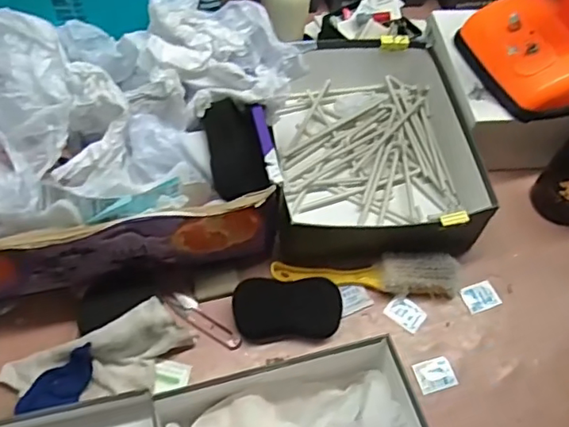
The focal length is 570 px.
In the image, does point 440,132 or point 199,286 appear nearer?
point 199,286

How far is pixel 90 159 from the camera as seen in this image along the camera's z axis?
623mm

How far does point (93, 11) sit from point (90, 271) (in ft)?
1.030

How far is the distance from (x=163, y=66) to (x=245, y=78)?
0.092 metres

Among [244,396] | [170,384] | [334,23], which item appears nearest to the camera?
[244,396]

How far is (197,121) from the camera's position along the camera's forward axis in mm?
649

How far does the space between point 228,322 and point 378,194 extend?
26.6 cm

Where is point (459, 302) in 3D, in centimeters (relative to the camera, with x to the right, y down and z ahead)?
(21.8, 11.1, 71.5)

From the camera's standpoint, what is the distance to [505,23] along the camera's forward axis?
744mm

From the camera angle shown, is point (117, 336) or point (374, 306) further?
point (374, 306)

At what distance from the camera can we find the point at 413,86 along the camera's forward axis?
0.866 meters

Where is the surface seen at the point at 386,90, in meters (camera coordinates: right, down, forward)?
(0.157, -0.189, 0.880)

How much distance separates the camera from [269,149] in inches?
24.79

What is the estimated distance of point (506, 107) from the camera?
28.78 inches

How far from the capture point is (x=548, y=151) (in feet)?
2.539

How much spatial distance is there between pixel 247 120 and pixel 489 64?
13.04 inches

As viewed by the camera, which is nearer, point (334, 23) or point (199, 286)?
point (199, 286)

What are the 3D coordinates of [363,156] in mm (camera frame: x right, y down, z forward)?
(111, -79, 803)

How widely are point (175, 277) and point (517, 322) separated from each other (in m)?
0.428

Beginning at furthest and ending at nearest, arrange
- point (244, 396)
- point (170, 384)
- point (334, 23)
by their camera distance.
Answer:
point (334, 23) > point (170, 384) > point (244, 396)

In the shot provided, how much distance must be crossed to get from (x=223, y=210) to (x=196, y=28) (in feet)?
0.705

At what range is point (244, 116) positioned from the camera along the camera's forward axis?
0.680 metres

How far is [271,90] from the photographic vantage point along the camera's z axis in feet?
2.164
